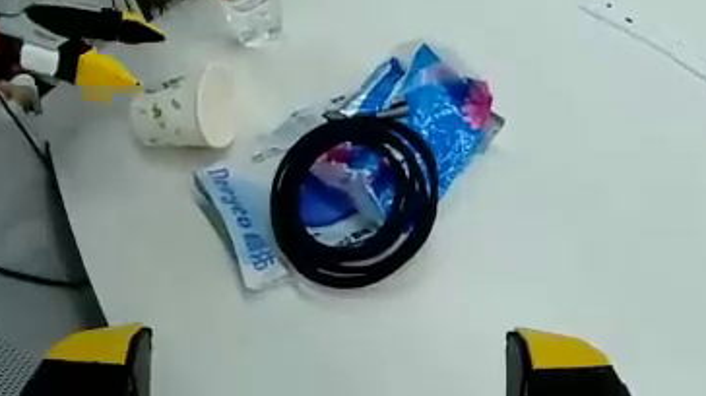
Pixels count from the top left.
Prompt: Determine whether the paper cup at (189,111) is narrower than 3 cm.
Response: no

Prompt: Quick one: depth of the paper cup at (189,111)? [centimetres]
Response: 31.0

